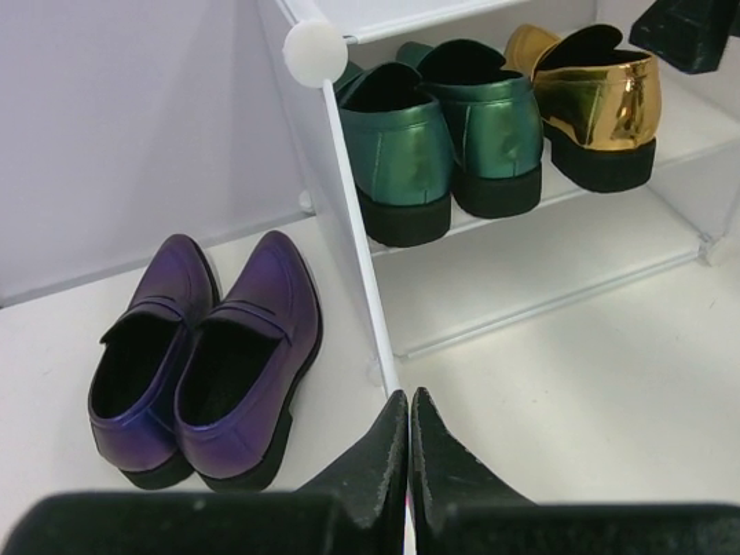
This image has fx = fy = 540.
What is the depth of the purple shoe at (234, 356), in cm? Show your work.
Real size ≈ 10.1 cm
Opposite edges: (197, 344), (300, 379)
Size in pixels = √((300 − 197)² + (379 − 344)²) = 109 px
Distance = focal length × real size ÷ size in pixels = 540 × 10.1 ÷ 109 = 50.0 cm
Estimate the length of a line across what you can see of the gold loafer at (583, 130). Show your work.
Real size ≈ 14.1 cm
Opposite edges: (583, 29), (583, 186)
Size in pixels = 186 − 29 = 157 px
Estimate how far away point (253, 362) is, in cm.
49.9
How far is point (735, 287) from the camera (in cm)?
58.7
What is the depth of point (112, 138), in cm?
58.7
